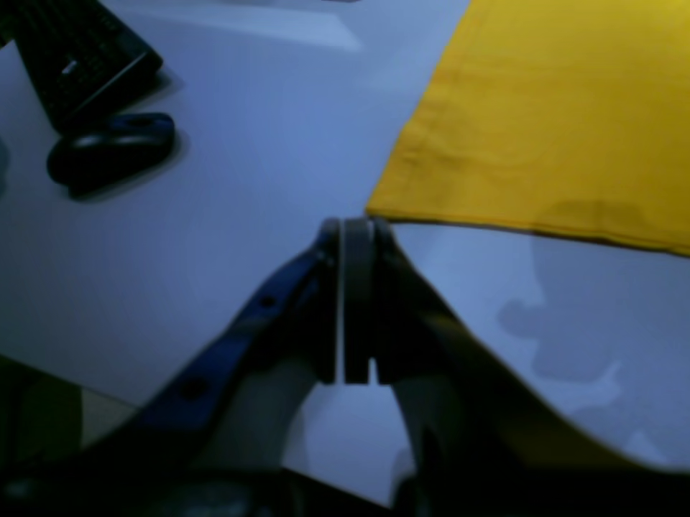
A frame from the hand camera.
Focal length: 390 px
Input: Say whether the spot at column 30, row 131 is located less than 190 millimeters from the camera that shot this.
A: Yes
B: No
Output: B: No
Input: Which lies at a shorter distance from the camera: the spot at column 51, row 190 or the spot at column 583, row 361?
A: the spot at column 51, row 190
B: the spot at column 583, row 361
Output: B: the spot at column 583, row 361
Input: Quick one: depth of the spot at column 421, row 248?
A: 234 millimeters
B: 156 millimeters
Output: A: 234 millimeters
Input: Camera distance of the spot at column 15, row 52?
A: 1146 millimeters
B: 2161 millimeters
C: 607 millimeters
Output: C: 607 millimeters
